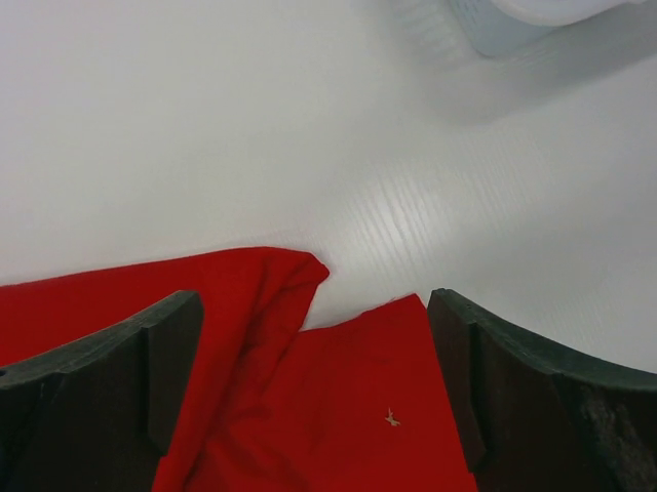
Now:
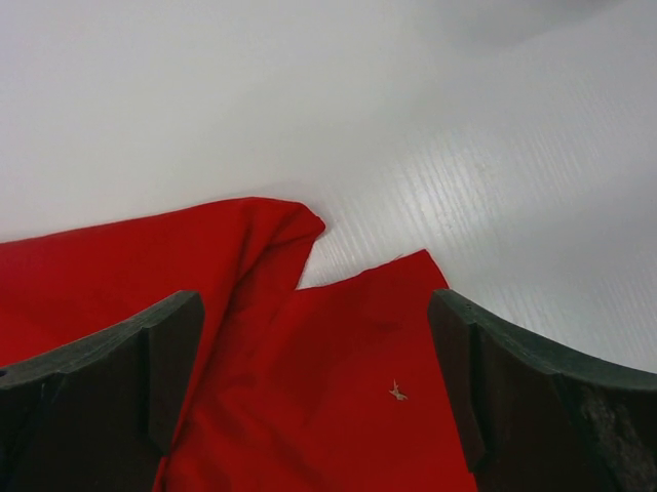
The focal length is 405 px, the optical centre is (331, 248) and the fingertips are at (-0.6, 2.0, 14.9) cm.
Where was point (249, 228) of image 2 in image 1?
[265, 273]
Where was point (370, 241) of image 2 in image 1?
[367, 286]
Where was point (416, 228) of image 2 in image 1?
[407, 274]
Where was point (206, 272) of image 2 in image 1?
[222, 313]
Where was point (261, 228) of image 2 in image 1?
[275, 273]
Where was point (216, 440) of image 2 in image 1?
[227, 470]
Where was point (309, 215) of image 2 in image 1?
[316, 263]
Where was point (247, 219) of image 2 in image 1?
[263, 265]
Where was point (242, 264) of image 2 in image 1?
[257, 306]
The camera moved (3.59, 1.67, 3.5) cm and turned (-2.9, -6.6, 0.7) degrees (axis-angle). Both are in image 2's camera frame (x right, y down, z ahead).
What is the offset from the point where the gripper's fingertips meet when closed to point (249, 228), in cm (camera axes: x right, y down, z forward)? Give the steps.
Match in image 1: (265, 273)
Lens distortion: small
Without the rotation = (265, 273) rotated by (2.9, 6.6, -0.7) degrees = (312, 253)
Shift in x = 312 - 249 = 63 px
Pixels from centre = 312 - 331 = -19 px
Depth = (focal length * move right - pixels from centre * move ahead) / shift = (405 * 3.59 - (-19) * 3.5) / 63 = (1453.95 - (-66.5)) / 63 = 1520.45 / 63 = 24.1 cm
Right of the camera = (x - centre x) * depth / focal length = (249 - 331) * 24.1 / 405 = -4.9 cm
Down from the camera = (y - centre y) * depth / focal length = (228 - 248) * 24.1 / 405 = -1.2 cm
From the fingertips = (right, down, depth) - fingertips = (-4.9, -1.2, 24.1) - (-0.6, 2.0, 14.9) = (-4.3, -3.2, 9.2) cm
Between the fingers? no
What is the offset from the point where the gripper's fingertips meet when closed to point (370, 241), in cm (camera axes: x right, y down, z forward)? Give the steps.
Match in image 1: (367, 286)
Lens distortion: small
Without the rotation = (367, 286) rotated by (2.9, 6.6, -0.7) degrees = (415, 265)
Shift in x = 415 - 370 = 45 px
Pixels from centre = 415 - 331 = 84 px
Depth = (focal length * move right - pixels from centre * move ahead) / shift = (405 * 3.59 - 84 * 3.5) / 45 = (1453.95 - 294) / 45 = 1159.95 / 45 = 25.8 cm
Right of the camera = (x - centre x) * depth / focal length = (370 - 331) * 25.8 / 405 = 2.5 cm
Down from the camera = (y - centre y) * depth / focal length = (241 - 248) * 25.8 / 405 = -0.4 cm
From the fingertips = (right, down, depth) - fingertips = (2.5, -0.4, 25.8) - (-0.6, 2.0, 14.9) = (3.1, -2.4, 10.9) cm
Between the fingers? no
